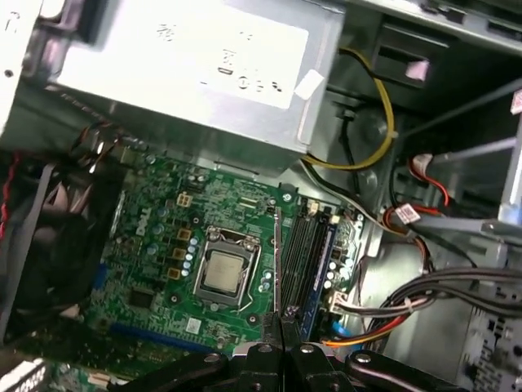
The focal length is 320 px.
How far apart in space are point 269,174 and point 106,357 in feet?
0.649

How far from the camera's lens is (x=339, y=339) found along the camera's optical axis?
0.269 metres

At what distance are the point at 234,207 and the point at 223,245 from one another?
0.036m

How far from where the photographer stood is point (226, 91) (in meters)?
0.163

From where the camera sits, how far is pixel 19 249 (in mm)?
154

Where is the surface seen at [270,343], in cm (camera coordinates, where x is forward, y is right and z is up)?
(11.7, 0.4, -5.2)

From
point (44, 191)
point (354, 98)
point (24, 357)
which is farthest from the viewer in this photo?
point (354, 98)

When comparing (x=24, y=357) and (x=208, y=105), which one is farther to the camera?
(x=24, y=357)

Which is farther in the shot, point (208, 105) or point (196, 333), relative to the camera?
point (196, 333)

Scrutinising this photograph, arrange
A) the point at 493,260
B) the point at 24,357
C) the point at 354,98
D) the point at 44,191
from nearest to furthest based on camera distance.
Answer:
1. the point at 44,191
2. the point at 24,357
3. the point at 493,260
4. the point at 354,98

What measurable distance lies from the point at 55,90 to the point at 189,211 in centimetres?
15.3

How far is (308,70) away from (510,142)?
122mm

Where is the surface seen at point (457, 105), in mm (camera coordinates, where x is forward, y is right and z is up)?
(268, 166, 79)

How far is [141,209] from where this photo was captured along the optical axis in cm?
30.0

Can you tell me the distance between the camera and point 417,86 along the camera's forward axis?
0.564 ft

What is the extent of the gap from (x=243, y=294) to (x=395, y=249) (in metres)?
0.160

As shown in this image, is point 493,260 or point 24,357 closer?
point 24,357

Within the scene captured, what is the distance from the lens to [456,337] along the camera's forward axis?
1.095ft

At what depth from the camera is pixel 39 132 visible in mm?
190

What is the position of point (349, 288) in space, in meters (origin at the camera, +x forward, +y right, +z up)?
(0.303, 0.083, -0.082)

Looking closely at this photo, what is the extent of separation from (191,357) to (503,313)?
0.217m

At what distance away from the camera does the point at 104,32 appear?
0.161 meters

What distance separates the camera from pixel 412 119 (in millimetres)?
319
